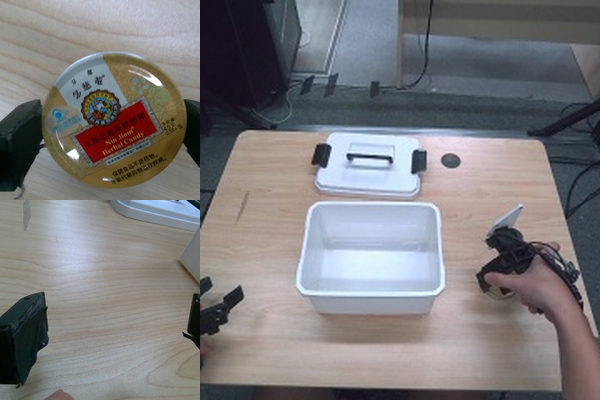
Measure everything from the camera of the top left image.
What width must the gripper clear to close on the candy tin at (113, 119) in cm? Roughly is fine. Digits only.
6
